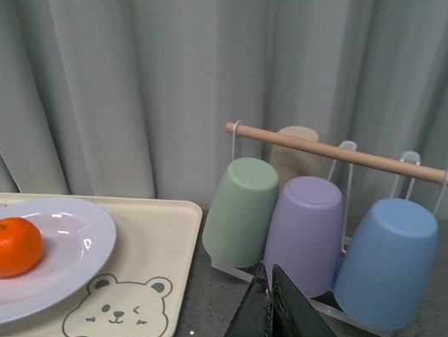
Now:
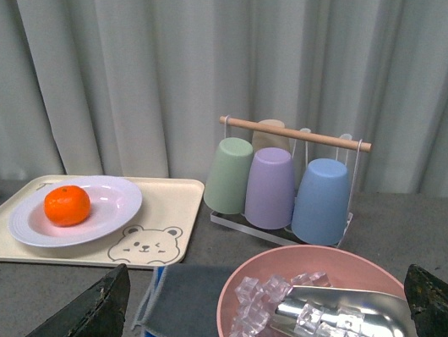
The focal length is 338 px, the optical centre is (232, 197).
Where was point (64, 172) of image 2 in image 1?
[15, 188]
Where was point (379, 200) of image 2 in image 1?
hidden
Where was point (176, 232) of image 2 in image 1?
[163, 287]
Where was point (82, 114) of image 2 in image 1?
[33, 114]
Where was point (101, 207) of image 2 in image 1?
[60, 244]
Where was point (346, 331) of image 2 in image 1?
out of view
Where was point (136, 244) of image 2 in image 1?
[105, 308]
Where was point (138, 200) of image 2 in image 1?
[110, 237]
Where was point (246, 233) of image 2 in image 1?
hidden
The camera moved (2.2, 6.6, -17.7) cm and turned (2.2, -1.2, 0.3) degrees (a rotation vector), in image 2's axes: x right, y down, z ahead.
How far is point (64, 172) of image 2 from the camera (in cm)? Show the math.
In image 1: (15, 188)
Lens distortion: small
Without the rotation = (15, 188) rotated by (-2.2, 1.2, -0.3) degrees = (25, 202)
Disparity in x = 25 - 64 = -39 px
Pixels from centre = 25 - 232 = -207 px
Depth = (focal length · move right - pixels from centre · move ahead) / disparity = (338 · 2.2 - (-207) · (-17.7)) / (-39) = (743.6 - 3663.9) / (-39) = -2920.3 / (-39) = 74.9 cm
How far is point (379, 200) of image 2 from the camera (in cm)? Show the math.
In image 1: hidden, so can't triangulate
Depth by eye ≈ 69.5 cm
